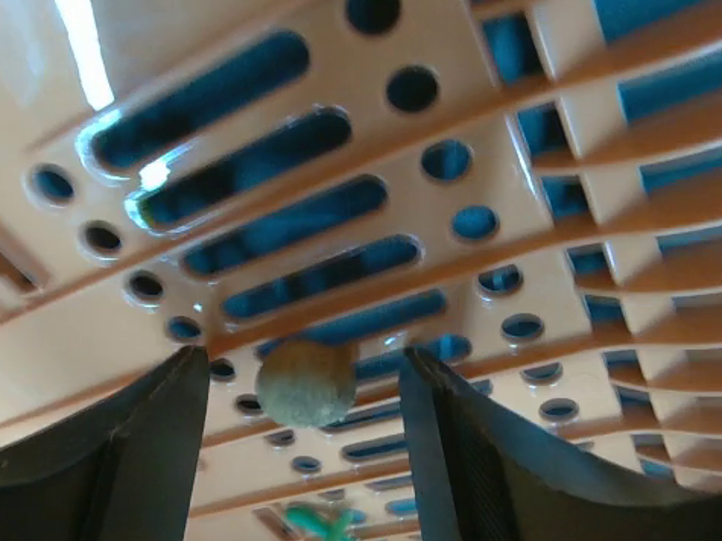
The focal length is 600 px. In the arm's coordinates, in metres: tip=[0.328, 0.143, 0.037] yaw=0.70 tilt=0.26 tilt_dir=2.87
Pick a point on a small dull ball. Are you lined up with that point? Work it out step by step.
Small dull ball: at (306, 385)
Going straight down, the gripper lands at: (302, 359)
Error right in the picture ≈ 0.002 m
Error up in the picture ≈ 0.001 m
Picture right, in the arm's axes = (cos(yaw), sin(yaw)) = (cos(0.70), sin(0.70)) = (0.765, 0.644)
Picture up, in the arm's axes = (-sin(yaw), cos(yaw)) = (-0.644, 0.765)
Move = error right × picture right + error up × picture up = 0.002 × (0.765, 0.644) + 0.001 × (-0.644, 0.765) = (0.001, 0.002) m
Goal = tip + move = (0.328, 0.143) + (0.001, 0.002) = (0.329, 0.145) m
Distance to move = √(0.001² + 0.002²) = 0.002 m
Lined up (within 0.02 m)? 0.002 < 0.02, so yes
